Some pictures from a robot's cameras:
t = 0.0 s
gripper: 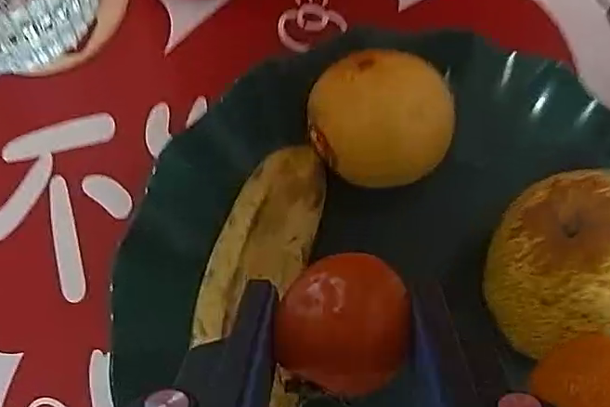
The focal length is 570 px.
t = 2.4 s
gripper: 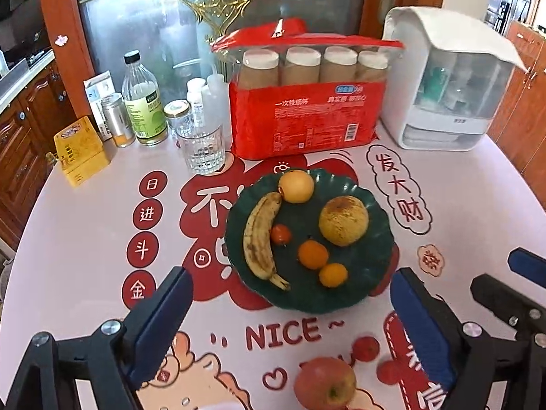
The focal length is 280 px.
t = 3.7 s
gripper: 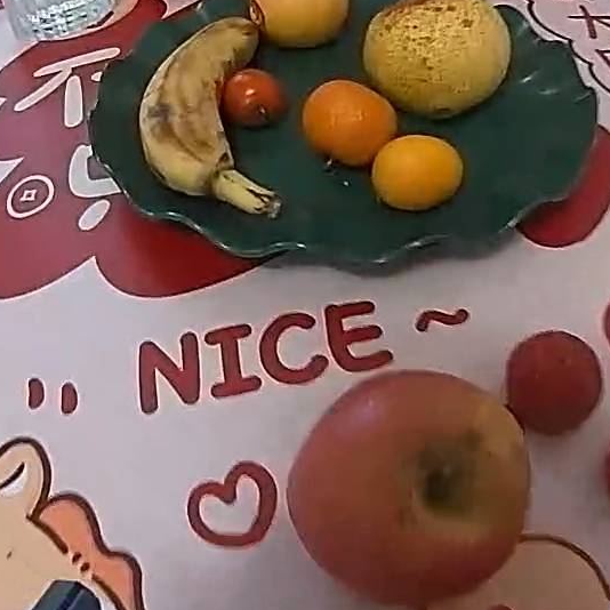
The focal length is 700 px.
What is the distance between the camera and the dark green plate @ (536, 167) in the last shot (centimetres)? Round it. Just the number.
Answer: 28
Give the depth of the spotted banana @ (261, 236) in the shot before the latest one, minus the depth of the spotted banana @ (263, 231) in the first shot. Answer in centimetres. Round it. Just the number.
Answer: 17
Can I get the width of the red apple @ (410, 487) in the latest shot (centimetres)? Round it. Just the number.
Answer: 6
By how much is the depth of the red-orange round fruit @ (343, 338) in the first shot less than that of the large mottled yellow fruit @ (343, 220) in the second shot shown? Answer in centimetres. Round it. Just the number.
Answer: 24
